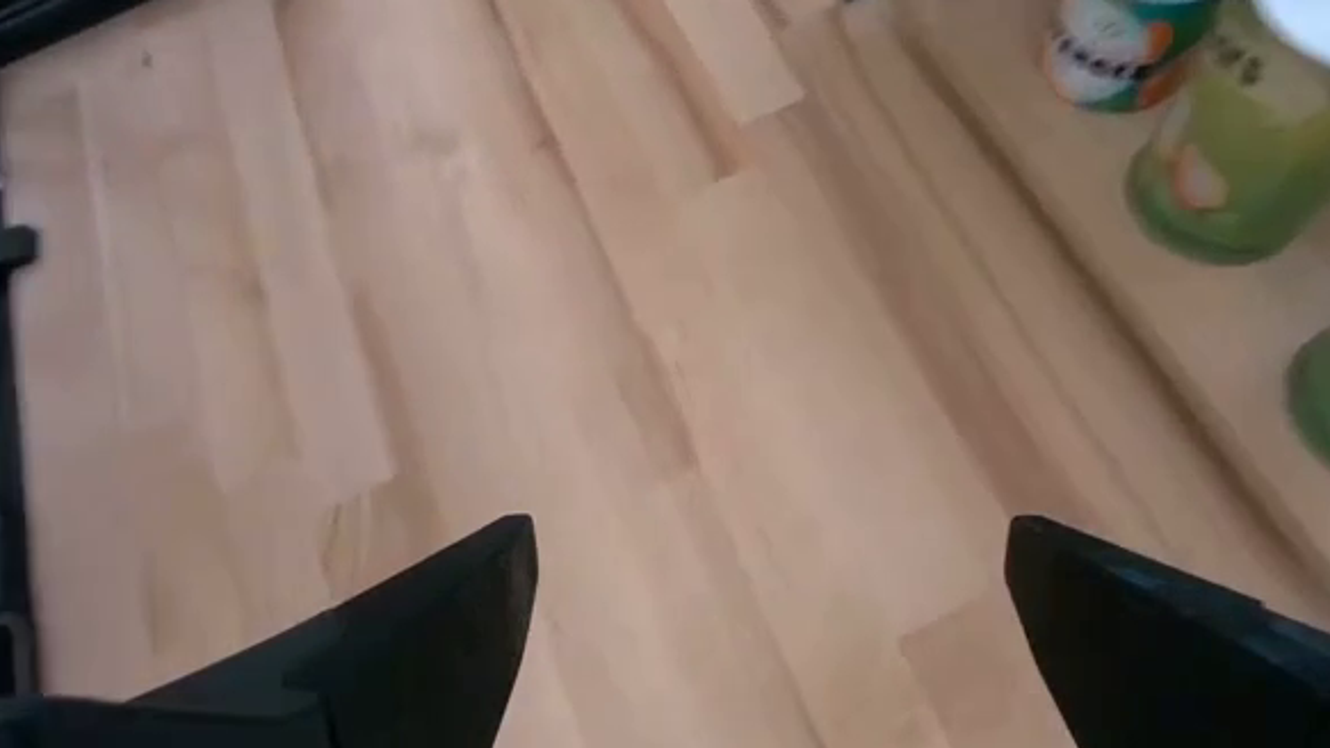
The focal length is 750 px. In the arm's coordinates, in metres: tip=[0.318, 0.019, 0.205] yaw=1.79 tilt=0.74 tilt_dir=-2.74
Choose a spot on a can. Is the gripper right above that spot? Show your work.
Can: pixel (1299, 101)
Going straight down, the gripper lands at: (825, 648)
Offset right in the image: about 0.149 m
Offset up in the image: about 0.144 m
Image right, in the arm's axes = (cos(yaw), sin(yaw)) = (cos(1.79), sin(1.79)) = (-0.217, 0.976)
Image up, in the arm's axes = (-sin(yaw), cos(yaw)) = (-0.976, -0.217)
Move = offset right * image right + offset up * image up = 0.149 * (-0.217, 0.976) + 0.144 * (-0.976, -0.217) = (-0.173, 0.114) m
Goal = tip + move = (0.318, 0.019) + (-0.173, 0.114) = (0.145, 0.133) m
Length of the move = sqrt((-0.173)^2 + 0.114^2) = 0.207 m
Lined up (within 0.02 m)? 0.207 >= 0.02, so no
